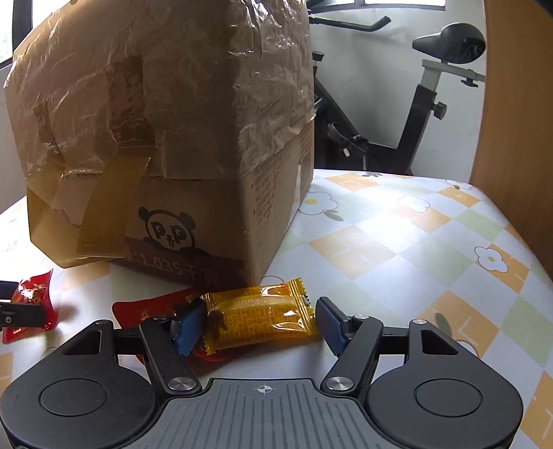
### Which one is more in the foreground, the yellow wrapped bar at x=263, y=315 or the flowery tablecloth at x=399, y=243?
The yellow wrapped bar.

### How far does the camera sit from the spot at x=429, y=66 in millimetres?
578 millimetres.

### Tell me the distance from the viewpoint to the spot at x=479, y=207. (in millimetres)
280 millimetres.

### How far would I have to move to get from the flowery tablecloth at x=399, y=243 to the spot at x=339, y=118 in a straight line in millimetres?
837 millimetres.

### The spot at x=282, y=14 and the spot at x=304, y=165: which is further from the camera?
The spot at x=304, y=165.

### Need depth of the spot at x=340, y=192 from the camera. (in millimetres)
312 millimetres.

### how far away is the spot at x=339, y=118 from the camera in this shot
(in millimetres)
938 millimetres.

